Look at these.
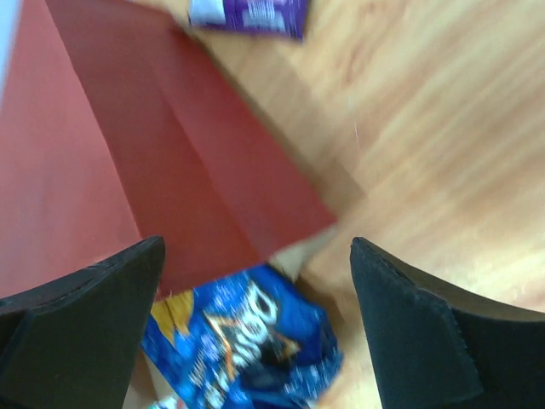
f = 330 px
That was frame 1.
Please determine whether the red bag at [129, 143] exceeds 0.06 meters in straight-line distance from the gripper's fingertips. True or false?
true
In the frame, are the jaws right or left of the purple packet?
left
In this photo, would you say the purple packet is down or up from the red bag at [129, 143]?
up
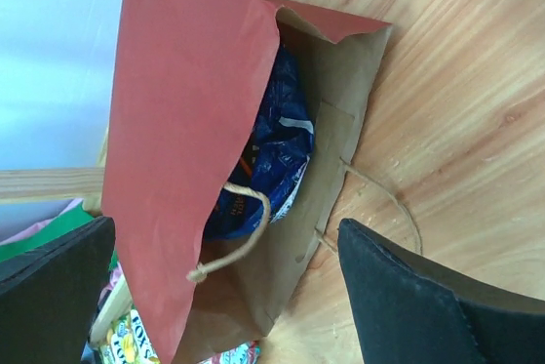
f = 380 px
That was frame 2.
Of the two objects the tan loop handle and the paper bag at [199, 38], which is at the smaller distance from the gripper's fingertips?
the tan loop handle
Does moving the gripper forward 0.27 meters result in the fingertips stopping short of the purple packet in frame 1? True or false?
false
